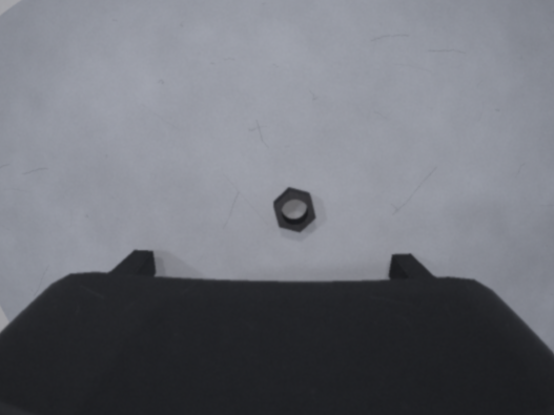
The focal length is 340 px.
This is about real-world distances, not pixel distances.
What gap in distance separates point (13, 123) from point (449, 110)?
0.701 feet

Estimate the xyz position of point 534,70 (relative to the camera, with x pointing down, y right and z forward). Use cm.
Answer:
(-6.9, 13.1, 12.7)

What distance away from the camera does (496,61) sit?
0.127 meters

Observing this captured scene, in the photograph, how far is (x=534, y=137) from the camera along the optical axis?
137 millimetres

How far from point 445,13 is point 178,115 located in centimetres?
12.8

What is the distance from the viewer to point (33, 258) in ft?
0.509

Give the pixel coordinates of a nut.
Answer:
(299, 221)

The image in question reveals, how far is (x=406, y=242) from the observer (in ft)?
0.499

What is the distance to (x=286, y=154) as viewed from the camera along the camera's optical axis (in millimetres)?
140

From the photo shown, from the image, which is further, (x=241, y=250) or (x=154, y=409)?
(x=241, y=250)

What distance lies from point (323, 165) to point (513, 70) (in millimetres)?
109

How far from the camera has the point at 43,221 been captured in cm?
14.8

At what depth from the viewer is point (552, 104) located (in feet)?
0.431

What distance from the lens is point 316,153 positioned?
14.0 cm

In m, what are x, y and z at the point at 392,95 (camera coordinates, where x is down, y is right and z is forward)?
(-0.048, 0.049, 0.133)

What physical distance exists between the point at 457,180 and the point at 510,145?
0.036 meters

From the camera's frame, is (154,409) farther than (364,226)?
No
